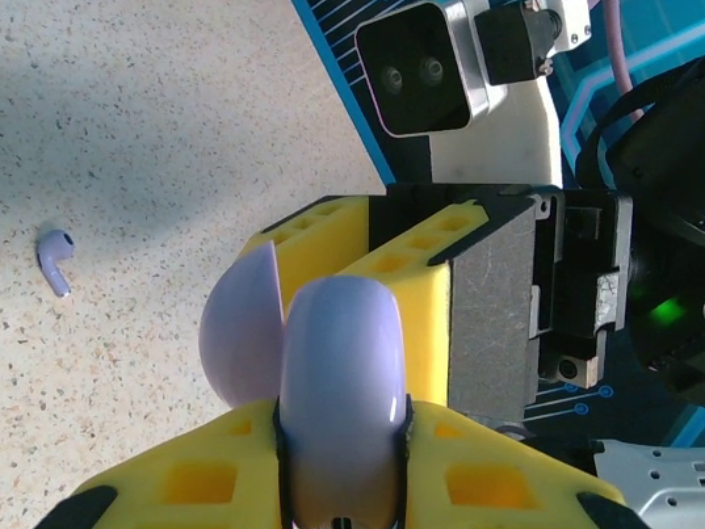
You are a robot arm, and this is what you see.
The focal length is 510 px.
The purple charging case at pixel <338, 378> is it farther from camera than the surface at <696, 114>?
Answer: No.
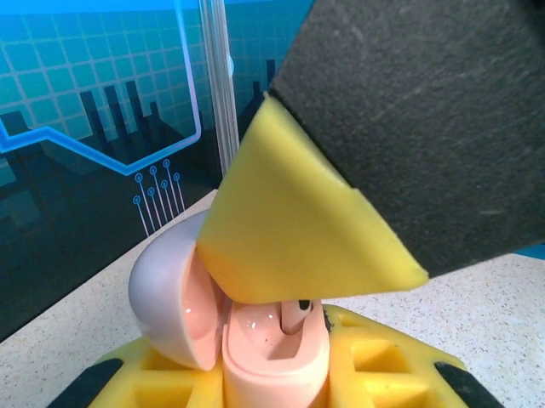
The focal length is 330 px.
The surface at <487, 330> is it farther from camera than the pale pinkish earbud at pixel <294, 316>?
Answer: Yes.
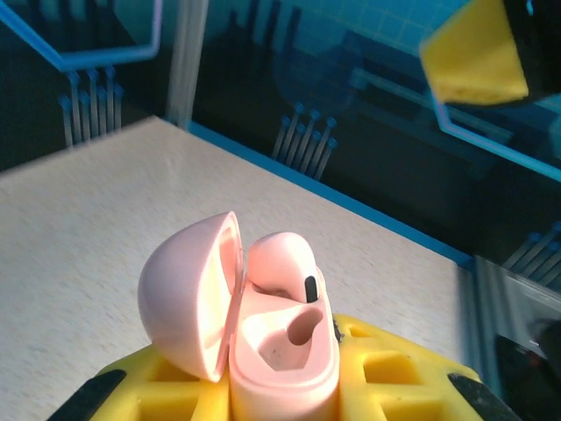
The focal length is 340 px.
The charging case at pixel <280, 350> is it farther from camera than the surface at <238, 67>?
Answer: No.
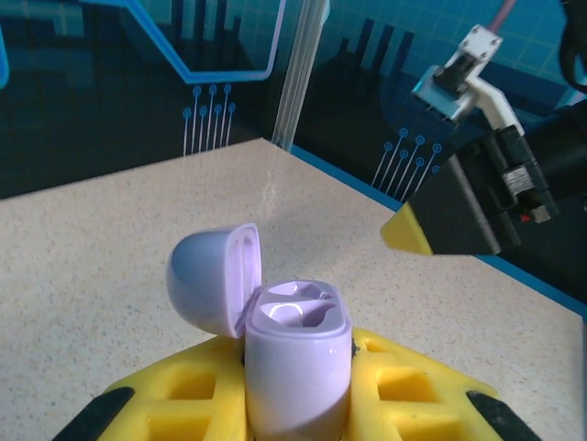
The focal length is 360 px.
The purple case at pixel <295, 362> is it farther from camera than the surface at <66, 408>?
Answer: No.
